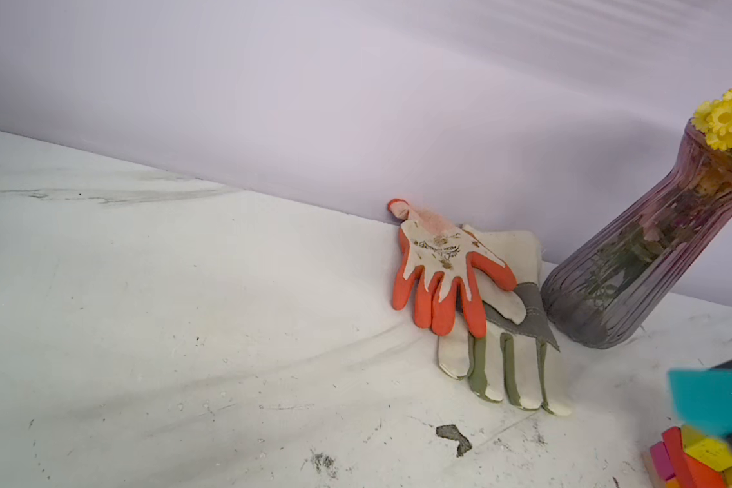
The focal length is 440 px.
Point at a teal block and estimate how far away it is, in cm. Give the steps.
Position in the image: (722, 401)
Edges: (722, 370), (722, 438)
Apparent size = 438 - 370 = 68 px
Actual size ~ 3.4 cm
Depth = focal length * actual size / apparent size = 440 * 3.4 / 68 = 22.0 cm
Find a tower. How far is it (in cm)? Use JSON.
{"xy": [712, 487], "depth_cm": 35.0}
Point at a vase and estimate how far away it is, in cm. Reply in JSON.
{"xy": [638, 260], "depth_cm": 43.7}
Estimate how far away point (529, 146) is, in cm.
51.1
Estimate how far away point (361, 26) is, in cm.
43.2
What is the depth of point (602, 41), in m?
0.436
